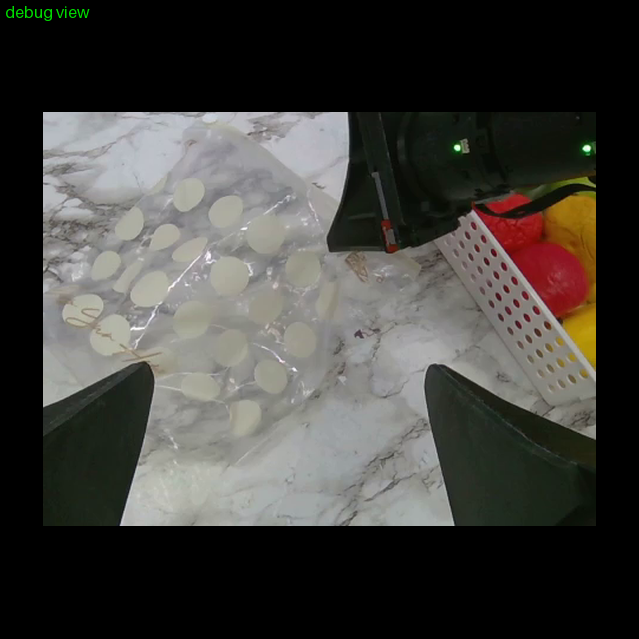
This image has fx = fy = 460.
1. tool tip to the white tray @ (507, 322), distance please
~322 mm
